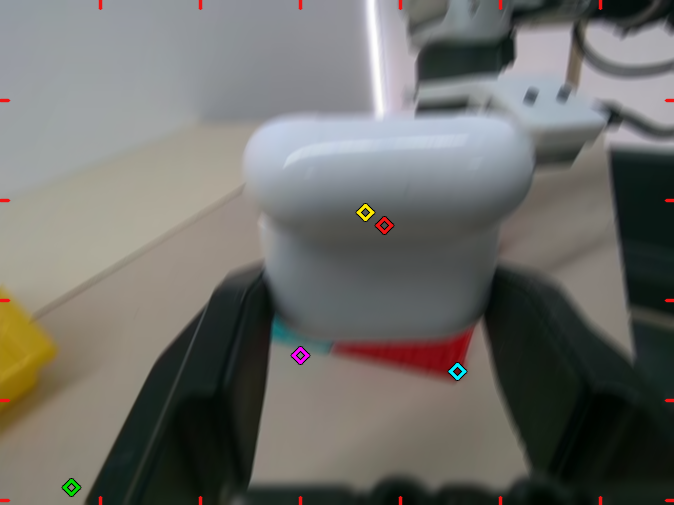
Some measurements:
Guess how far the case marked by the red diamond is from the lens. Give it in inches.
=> 3 in
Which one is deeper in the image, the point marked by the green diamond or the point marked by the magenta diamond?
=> The point marked by the magenta diamond
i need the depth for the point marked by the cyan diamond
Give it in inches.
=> 8 in
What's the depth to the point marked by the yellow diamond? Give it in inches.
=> 3 in
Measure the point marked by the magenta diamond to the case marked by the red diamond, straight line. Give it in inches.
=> 7 in
